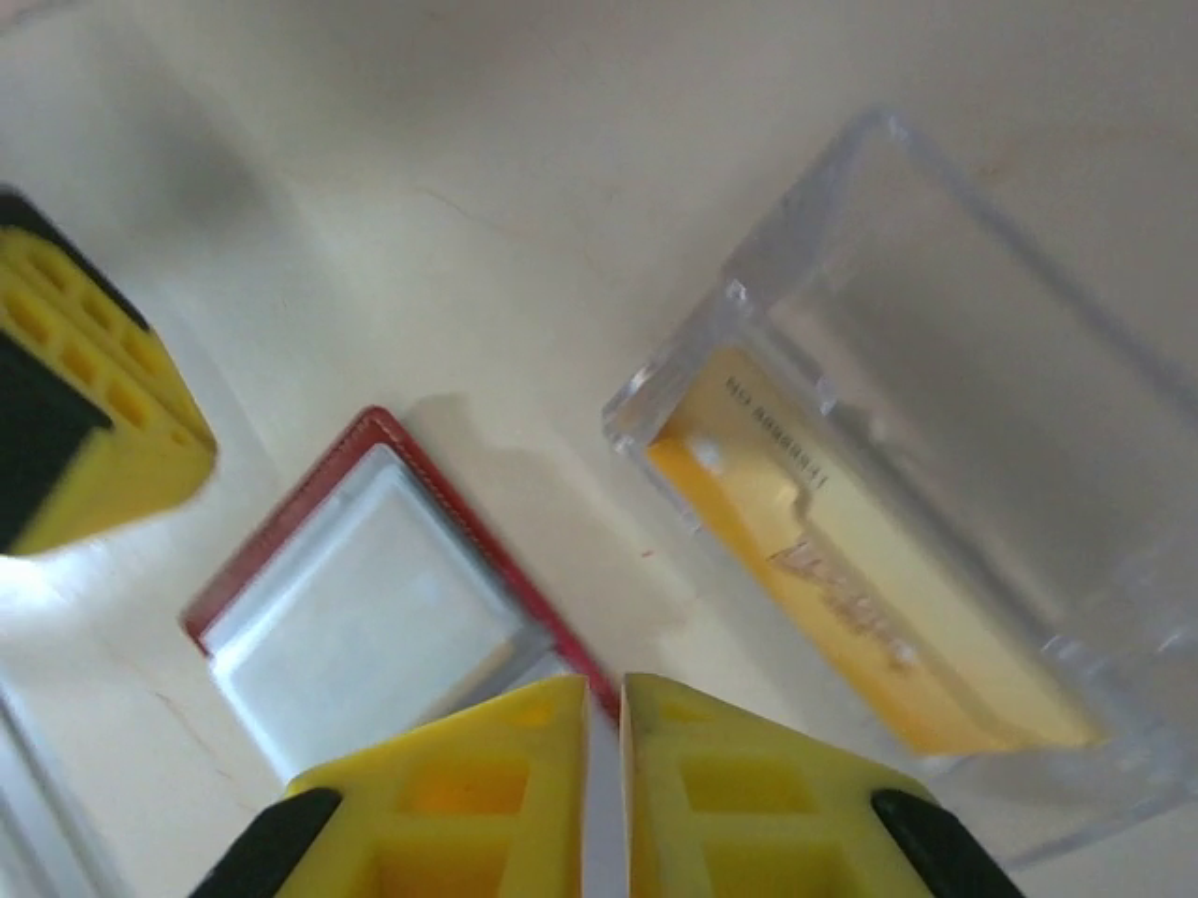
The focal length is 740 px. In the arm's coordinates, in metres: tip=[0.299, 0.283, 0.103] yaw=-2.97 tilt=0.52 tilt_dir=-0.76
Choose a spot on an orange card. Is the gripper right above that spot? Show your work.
Orange card: at (852, 564)
Where the gripper would land: (720, 570)
Error right in the picture ≈ 0.029 m
Error up in the picture ≈ 0.011 m
Picture right, in the arm's axes = (cos(yaw), sin(yaw)) = (cos(-2.97), sin(-2.97)) = (-0.985, -0.171)
Picture up, in the arm's axes = (-sin(yaw), cos(yaw)) = (0.171, -0.985)
Move = error right × picture right + error up × picture up = 0.029 × (-0.985, -0.171) + 0.011 × (0.171, -0.985) = (-0.027, -0.016) m
Target = tip + move = (0.299, 0.283) + (-0.027, -0.016) = (0.272, 0.267) m
Distance to move = √((-0.027)² + (-0.016)²) = 0.031 m
Lined up (within 0.02 m)? 0.031 ≥ 0.02, so no
